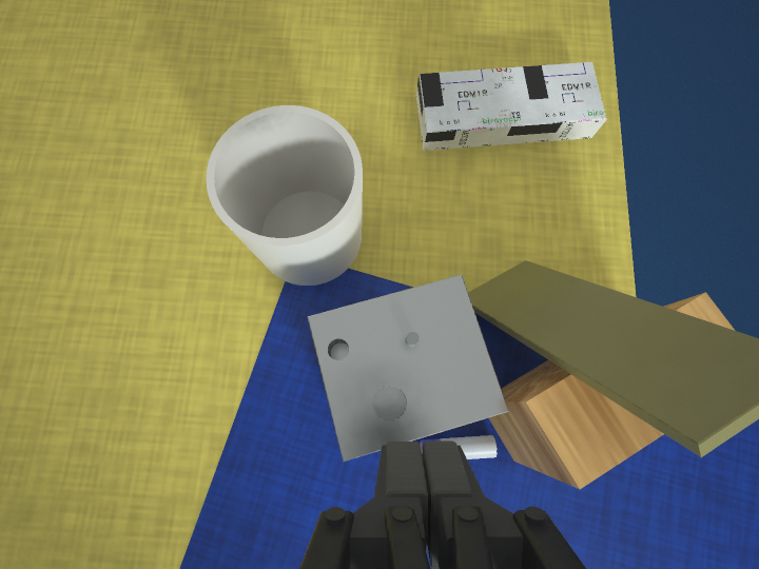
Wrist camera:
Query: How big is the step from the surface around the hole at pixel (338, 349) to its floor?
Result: 1.8 centimetres
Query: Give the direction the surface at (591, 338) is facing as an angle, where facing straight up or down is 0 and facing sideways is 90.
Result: 57 degrees
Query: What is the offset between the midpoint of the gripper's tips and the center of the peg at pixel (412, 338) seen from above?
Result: 5.4 centimetres
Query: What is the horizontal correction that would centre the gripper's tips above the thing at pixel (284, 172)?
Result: 16.1 centimetres
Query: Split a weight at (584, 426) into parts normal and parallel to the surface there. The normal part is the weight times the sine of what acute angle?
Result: 90 degrees
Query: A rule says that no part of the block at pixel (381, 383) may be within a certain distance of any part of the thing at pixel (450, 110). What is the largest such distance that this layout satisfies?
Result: 12.9 centimetres
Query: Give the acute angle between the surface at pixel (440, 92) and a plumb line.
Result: 90 degrees
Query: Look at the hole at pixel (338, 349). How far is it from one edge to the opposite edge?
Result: 1.2 centimetres
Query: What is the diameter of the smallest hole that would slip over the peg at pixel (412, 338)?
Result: 0.7 centimetres
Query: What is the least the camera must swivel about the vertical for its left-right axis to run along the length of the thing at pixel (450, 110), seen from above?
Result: 5 degrees
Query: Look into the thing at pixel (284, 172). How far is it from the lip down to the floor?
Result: 9.6 centimetres
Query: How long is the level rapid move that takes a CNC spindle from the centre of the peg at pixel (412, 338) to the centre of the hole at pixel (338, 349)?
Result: 4.1 centimetres
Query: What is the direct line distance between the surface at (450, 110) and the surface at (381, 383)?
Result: 22.3 centimetres
